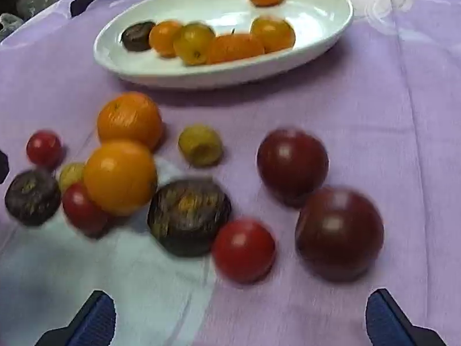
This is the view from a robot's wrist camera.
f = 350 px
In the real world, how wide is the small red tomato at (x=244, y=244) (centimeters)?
About 2.8 cm

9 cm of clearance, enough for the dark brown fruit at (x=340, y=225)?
Yes

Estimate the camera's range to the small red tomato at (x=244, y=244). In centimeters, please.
About 15.4 cm

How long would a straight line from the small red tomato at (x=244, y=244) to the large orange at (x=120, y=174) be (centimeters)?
About 6.9 cm

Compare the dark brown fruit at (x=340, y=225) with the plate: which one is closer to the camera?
The dark brown fruit

